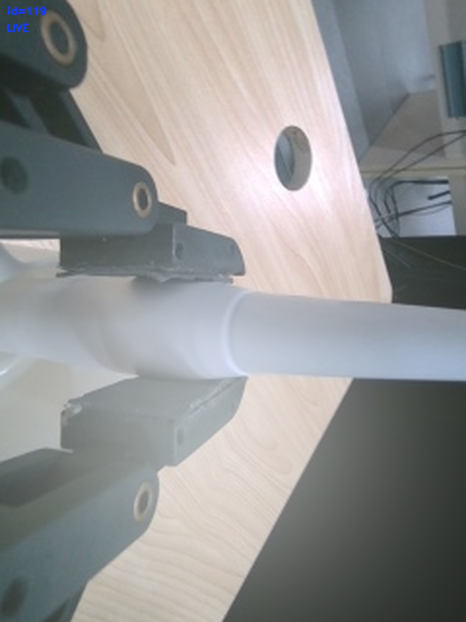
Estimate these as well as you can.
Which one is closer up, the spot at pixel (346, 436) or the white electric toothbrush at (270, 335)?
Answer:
the white electric toothbrush at (270, 335)
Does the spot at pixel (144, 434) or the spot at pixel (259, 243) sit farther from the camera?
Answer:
the spot at pixel (259, 243)
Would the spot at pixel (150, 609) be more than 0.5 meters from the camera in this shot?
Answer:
no
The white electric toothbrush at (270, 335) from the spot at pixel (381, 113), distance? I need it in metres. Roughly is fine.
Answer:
1.83 meters
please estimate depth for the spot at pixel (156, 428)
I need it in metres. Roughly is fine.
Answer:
0.08 meters
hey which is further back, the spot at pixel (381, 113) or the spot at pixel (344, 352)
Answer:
the spot at pixel (381, 113)
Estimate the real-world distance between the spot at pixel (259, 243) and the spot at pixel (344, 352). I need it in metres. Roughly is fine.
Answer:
0.24 meters
